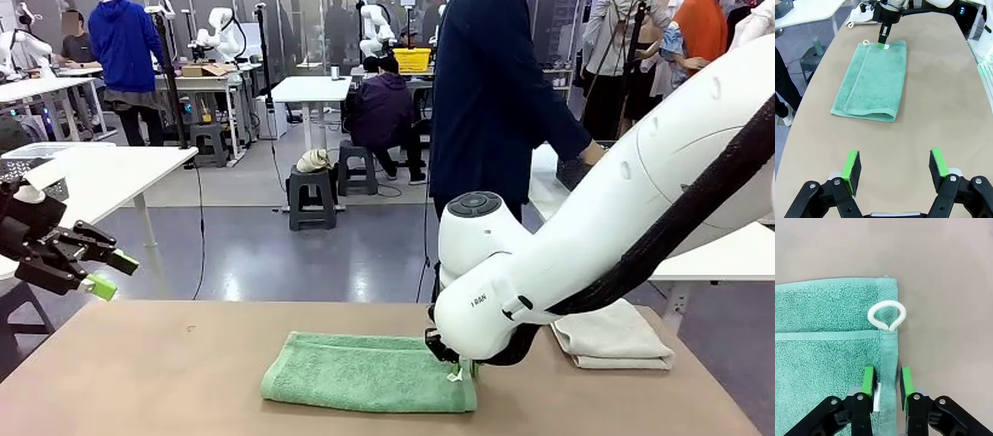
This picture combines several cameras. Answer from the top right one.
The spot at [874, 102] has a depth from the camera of 46cm.
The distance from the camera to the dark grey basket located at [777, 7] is 87cm.
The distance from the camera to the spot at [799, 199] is 8cm.
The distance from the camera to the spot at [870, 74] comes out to 53cm.
